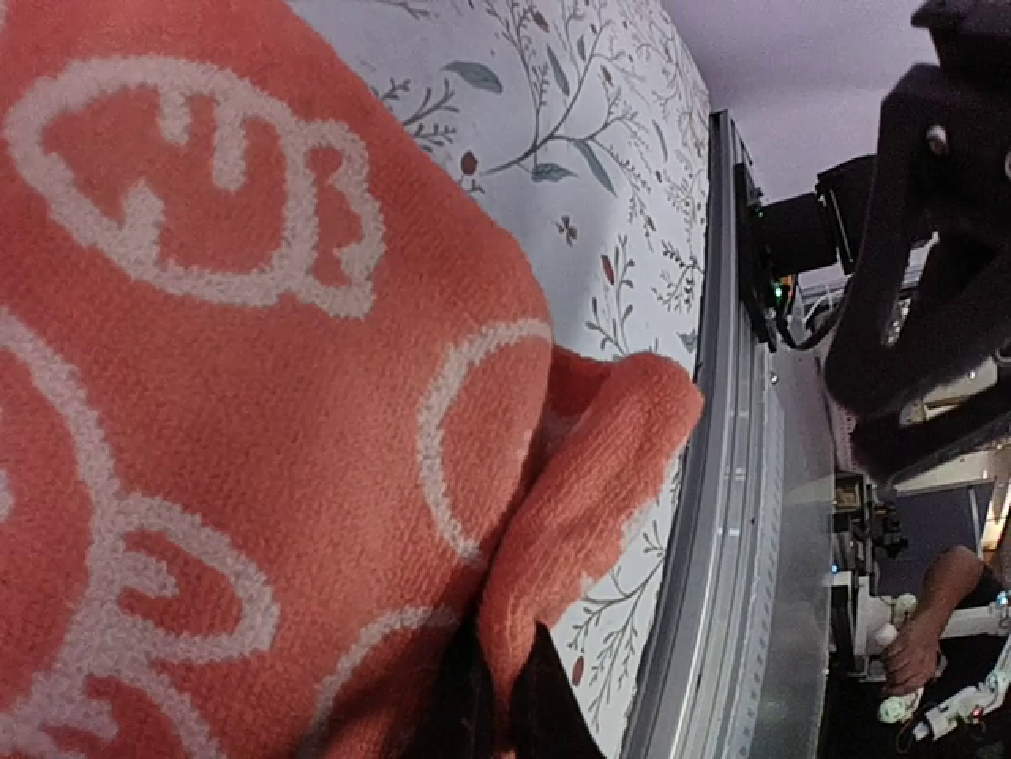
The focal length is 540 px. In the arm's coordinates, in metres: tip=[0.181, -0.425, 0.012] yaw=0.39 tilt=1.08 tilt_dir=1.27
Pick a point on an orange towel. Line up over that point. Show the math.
Orange towel: pixel (293, 402)
Spot straight below the gripper: (502, 644)
Error right in the image ~ -0.048 m
Error up in the image ~ 0.037 m
Image right, in the arm's axes = (cos(yaw), sin(yaw)) = (cos(0.39), sin(0.39)) = (0.925, 0.380)
Image up, in the arm's axes = (-sin(yaw), cos(yaw)) = (-0.380, 0.925)
Move = error right * image right + error up * image up = -0.048 * (0.925, 0.380) + 0.037 * (-0.380, 0.925) = (-0.058, 0.016) m
Goal = tip + move = (0.181, -0.425) + (-0.058, 0.016) = (0.123, -0.409) m
Distance to move = sqrt((-0.058)**2 + 0.016**2) = 0.060 m
Already lined up (within 0.02 m)? 0.060 >= 0.02, so no
